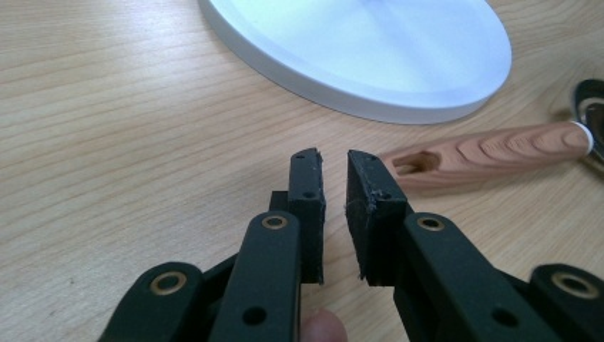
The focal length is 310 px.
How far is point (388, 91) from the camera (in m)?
0.149
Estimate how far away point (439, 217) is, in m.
0.074
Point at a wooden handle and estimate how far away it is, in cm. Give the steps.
Position in the image: (462, 160)
Edges: (483, 133), (491, 177)
Size in the image = sqrt((491 - 483)^2 + (177 - 133)^2) = 45 px
Physical size ≈ 2.1 cm
Distance = focal length * physical size / size in the image = 310 * 2.1 / 45 = 14.5 cm
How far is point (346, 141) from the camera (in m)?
0.141
